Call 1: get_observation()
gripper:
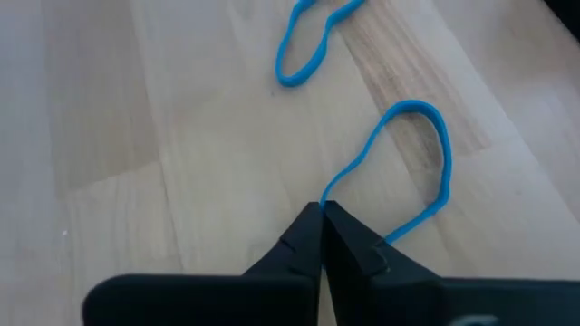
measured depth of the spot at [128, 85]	11.1 centimetres
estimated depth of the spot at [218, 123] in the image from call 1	10.4 centimetres
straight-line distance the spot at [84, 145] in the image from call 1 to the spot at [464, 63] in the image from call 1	13.9 centimetres
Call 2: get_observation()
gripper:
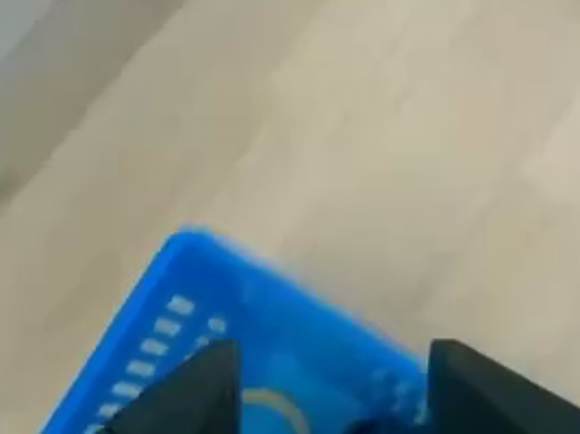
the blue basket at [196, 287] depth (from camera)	19.7 centimetres
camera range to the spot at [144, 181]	25.9 centimetres
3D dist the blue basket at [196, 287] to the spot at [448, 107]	10.9 centimetres
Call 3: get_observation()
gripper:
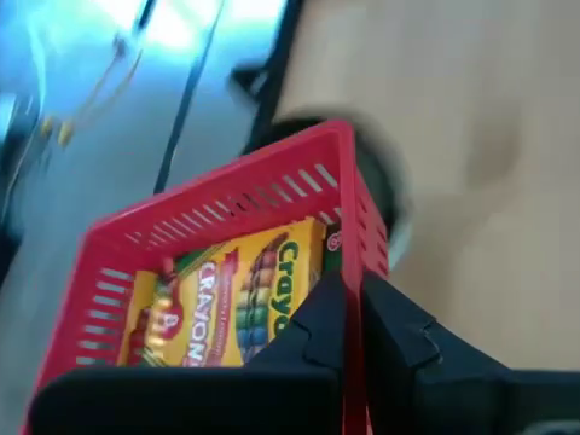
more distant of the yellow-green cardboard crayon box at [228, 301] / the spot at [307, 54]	the spot at [307, 54]
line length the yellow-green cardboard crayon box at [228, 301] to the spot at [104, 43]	309.6 centimetres
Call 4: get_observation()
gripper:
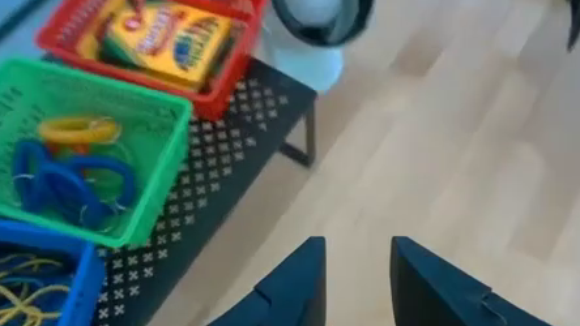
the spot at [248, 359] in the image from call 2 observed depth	22.8 centimetres
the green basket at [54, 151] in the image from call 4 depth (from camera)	34.1 centimetres
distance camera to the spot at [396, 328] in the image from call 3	7.0 centimetres
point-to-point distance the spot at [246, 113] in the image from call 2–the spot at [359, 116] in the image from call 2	4.1 centimetres
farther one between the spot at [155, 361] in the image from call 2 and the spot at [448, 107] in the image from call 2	the spot at [448, 107] in the image from call 2
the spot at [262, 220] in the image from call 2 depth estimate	24.5 centimetres
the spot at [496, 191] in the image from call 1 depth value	8.9 centimetres
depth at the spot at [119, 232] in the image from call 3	20.0 centimetres
